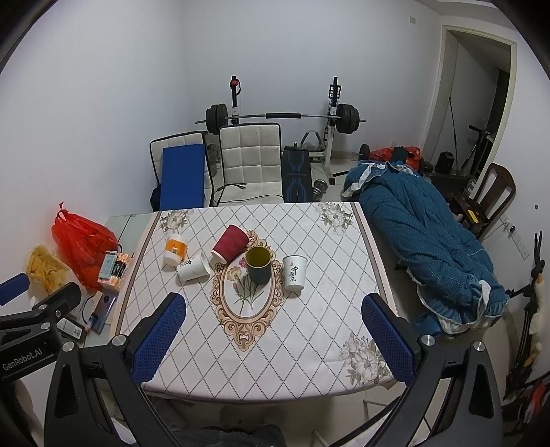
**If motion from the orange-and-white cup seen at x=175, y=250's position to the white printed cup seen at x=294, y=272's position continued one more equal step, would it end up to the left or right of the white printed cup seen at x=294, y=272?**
Right

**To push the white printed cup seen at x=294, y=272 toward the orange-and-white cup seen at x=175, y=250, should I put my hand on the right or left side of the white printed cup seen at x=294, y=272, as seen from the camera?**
Right

